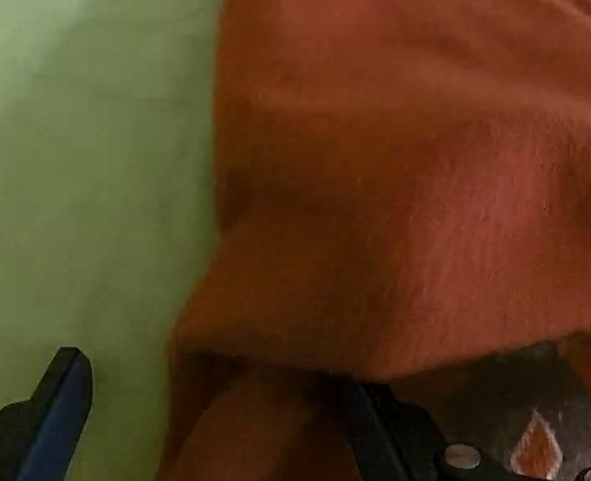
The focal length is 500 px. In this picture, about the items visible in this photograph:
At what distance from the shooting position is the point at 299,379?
11.6 cm

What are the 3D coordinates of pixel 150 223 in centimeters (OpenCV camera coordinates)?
(-4.2, -0.5, 14.0)

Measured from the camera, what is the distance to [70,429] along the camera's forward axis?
94 mm

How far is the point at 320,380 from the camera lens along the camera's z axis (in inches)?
4.59

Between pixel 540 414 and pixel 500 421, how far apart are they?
0.014 m

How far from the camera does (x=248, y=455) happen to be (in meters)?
0.105

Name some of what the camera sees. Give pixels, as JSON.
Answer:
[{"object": "orange sweater", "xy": [467, 138]}]

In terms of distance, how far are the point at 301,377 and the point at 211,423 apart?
24 mm

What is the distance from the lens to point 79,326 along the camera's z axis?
0.127 m

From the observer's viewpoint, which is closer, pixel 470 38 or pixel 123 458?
pixel 123 458

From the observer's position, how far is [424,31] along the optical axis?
0.519 ft

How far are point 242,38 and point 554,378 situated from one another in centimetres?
14.0

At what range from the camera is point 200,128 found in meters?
0.152

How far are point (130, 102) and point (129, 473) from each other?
0.373 ft

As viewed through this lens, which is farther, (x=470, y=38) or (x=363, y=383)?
(x=470, y=38)

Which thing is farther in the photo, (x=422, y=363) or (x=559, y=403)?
(x=559, y=403)

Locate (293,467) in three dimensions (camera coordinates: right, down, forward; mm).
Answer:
(1, 52, 107)

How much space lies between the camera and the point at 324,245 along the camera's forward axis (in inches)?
4.22
